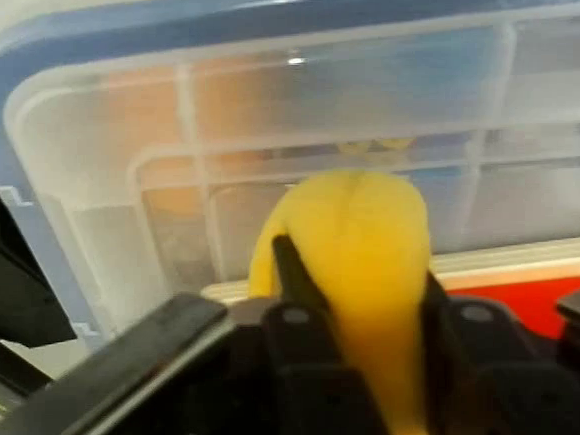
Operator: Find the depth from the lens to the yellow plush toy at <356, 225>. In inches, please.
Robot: 5.9 in.
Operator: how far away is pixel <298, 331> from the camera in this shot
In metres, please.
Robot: Approximately 0.124 m.
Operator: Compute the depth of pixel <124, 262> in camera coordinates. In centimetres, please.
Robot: Maybe 25.1 cm.
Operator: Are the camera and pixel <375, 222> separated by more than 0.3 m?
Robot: Nope.
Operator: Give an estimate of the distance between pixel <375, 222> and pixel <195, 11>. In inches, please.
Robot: My estimate is 2.9 in.
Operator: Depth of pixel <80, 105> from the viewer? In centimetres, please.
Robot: Pixel <80, 105> sits about 19.6 cm away.
